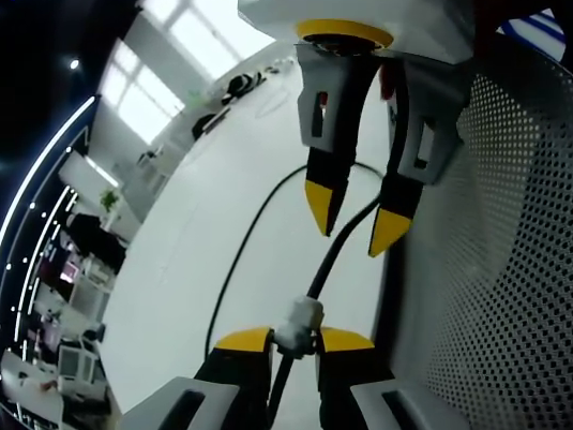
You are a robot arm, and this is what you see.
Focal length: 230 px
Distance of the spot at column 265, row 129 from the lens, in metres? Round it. 0.73 m.
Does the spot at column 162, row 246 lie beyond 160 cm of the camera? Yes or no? No.
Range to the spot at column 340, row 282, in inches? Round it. 11 in.
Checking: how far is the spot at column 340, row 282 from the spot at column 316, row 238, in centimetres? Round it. 9 cm.
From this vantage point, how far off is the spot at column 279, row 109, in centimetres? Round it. 78 cm.
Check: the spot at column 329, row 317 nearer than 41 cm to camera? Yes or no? Yes.
